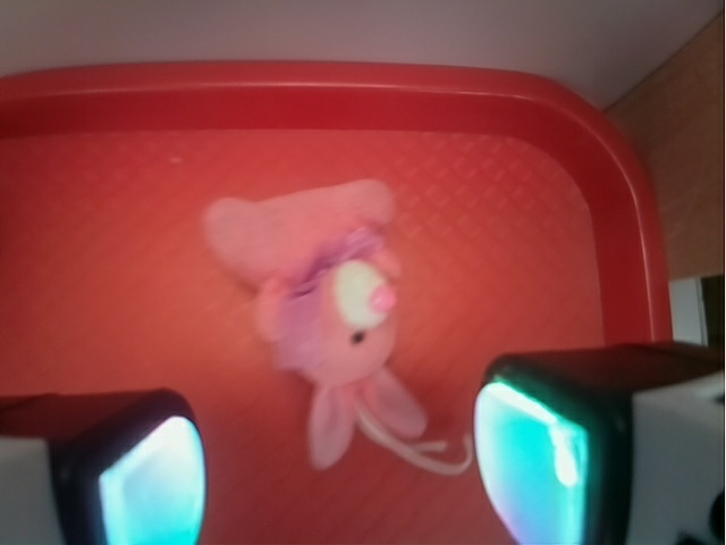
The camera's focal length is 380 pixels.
At what distance from the camera does the spot at column 449, row 172 appear in metres? Format: JSON
Answer:
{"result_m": 0.140}
Could you tell me how far apart the spot at column 690, row 262 and the spot at column 691, row 286 really are in metres? Format: JSON
Answer:
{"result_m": 0.046}
What's the depth to the spot at column 334, row 410 in metres? Format: JSON
Answer:
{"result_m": 0.107}
How far off is the spot at column 690, row 262 from whoever took this picture in metres? Format: JSON
Answer:
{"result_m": 0.116}
For this image, is the spot at column 261, row 178 less than 0.1 m away from the camera? Format: JSON
Answer:
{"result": false}
please estimate depth for the spot at column 246, row 64
(Unit: metres) Format: JSON
Answer:
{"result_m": 0.126}
